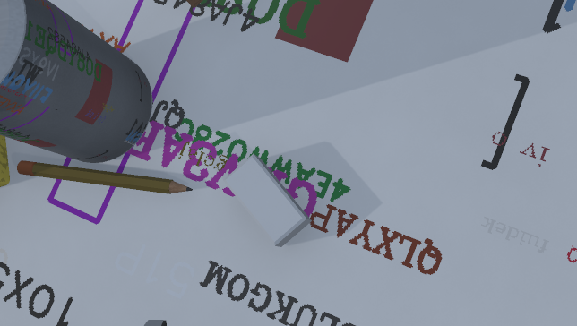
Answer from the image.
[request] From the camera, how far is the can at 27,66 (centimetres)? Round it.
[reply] 25
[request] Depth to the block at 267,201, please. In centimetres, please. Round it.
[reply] 31
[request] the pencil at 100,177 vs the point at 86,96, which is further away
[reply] pencil at 100,177
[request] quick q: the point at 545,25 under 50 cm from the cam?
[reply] Yes
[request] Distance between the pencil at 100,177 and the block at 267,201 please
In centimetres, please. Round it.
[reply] 10
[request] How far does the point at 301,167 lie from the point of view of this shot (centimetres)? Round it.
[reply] 33
